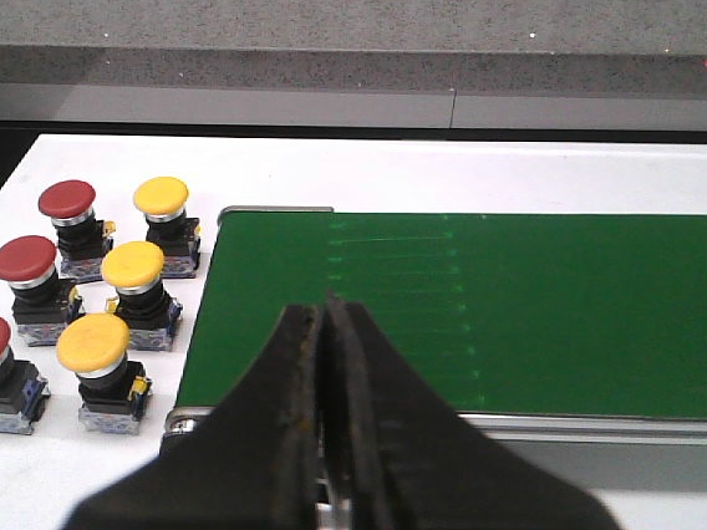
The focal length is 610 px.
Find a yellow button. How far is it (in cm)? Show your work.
Location: (92, 342)
Opposite edges: (57, 343), (127, 343)
Apparent size = 127 - 57 = 70 px
Actual size: about 3.7 cm
Distance = focal length * actual size / apparent size = 610 * 3.7 / 70 = 32.2 cm
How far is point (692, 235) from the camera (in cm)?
39.3
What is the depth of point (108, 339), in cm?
33.7
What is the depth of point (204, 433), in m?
0.07
